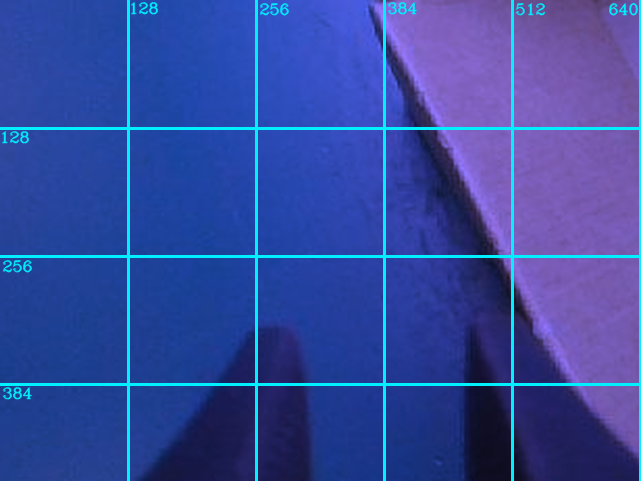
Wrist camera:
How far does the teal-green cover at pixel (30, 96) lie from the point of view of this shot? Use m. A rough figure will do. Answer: Close to 0.41 meters.
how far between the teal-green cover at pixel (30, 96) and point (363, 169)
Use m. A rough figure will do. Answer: About 0.14 meters, straight-line.
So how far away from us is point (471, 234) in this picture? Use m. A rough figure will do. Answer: That's 0.38 meters.
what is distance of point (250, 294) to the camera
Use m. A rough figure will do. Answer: Its depth is about 0.39 meters.
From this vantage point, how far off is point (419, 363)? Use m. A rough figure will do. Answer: Around 0.38 meters.
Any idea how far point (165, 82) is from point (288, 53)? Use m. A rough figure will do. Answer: It's about 0.05 meters.
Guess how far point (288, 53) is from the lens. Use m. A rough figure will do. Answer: 0.40 meters, roughly.
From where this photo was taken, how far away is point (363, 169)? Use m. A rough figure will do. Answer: 0.39 meters or so.
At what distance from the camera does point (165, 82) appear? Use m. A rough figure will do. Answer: 0.40 meters or so.
